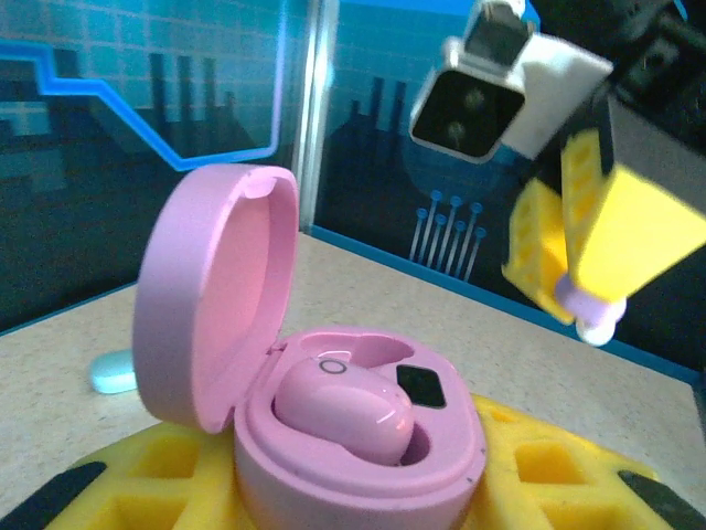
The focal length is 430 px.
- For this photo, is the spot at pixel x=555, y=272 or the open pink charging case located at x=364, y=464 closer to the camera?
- the open pink charging case located at x=364, y=464
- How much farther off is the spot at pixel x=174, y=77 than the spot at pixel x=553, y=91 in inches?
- 15.0 inches
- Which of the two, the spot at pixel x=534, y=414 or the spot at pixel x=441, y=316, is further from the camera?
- the spot at pixel x=441, y=316
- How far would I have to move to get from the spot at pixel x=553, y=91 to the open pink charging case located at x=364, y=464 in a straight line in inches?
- 7.4 inches
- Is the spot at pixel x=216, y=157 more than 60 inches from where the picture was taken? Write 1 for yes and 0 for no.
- 0
